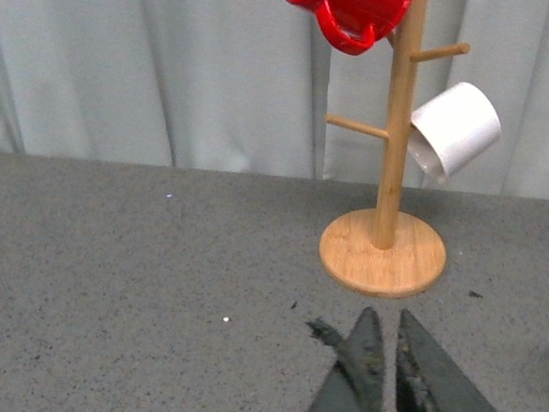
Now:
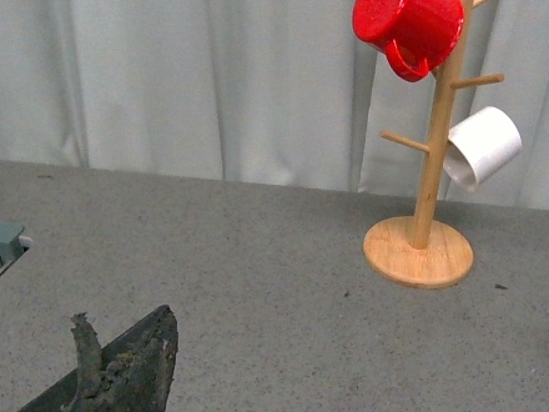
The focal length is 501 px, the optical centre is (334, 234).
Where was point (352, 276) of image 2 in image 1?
[303, 283]
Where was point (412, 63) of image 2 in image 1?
[355, 30]
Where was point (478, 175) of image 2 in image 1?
[447, 166]
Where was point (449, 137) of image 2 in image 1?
[412, 121]
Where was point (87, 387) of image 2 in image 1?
on the gripper
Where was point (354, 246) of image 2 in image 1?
[310, 245]
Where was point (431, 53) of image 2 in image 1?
[377, 17]
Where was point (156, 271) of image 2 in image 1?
[77, 278]
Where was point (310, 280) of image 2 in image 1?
[253, 288]
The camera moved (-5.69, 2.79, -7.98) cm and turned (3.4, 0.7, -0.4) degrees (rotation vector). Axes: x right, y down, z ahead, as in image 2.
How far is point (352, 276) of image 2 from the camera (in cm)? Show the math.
Match in image 1: (303, 283)
Lens distortion: small
With the camera's turn undone = (303, 283) rotated by (-3.4, -0.7, 0.4) degrees = (296, 313)
Shift in x = 296 − 352 = -56 px
Pixels from centre = 296 − 334 = -38 px
Depth = (focal length × move right − pixels from centre × move ahead) / shift = (501 × (-5.69) − (-38) × (-7.98)) / (-56) = (-2850.69 − 303.24) / (-56) = -3153.93 / (-56) = 56.3 cm
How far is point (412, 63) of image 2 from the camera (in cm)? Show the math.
Match in image 1: (355, 30)
Lens distortion: small
With the camera's turn undone = (355, 30) rotated by (-3.4, -0.7, 0.4) degrees = (350, 64)
Shift in x = 350 − 412 = -62 px
Pixels from centre = 350 − 334 = 16 px
Depth = (focal length × move right − pixels from centre × move ahead) / shift = (501 × (-5.69) − 16 × (-7.98)) / (-62) = (-2850.69 − (-127.68)) / (-62) = -2723.01 / (-62) = 43.9 cm
